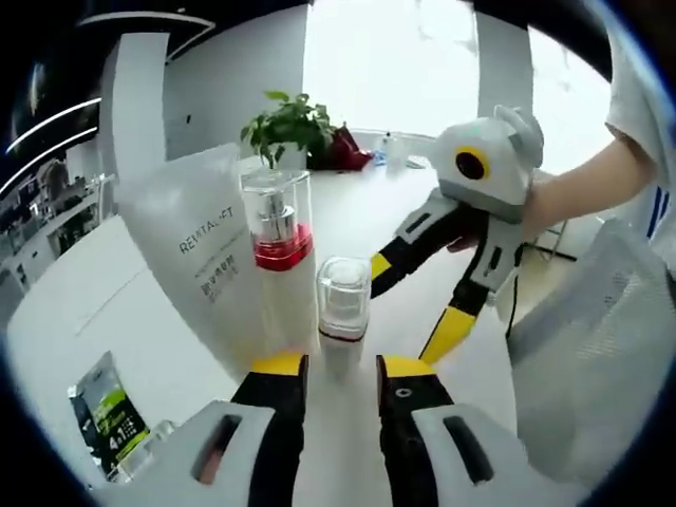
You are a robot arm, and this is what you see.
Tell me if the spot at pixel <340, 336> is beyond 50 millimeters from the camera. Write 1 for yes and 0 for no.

1

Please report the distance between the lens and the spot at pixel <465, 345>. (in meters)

about 0.208 meters

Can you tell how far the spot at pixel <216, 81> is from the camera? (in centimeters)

about 189.6 centimeters

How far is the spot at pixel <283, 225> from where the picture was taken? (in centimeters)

about 12.1 centimeters

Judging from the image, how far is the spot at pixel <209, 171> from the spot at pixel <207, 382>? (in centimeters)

about 19.6 centimeters

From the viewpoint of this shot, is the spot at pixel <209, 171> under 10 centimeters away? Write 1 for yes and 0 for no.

1

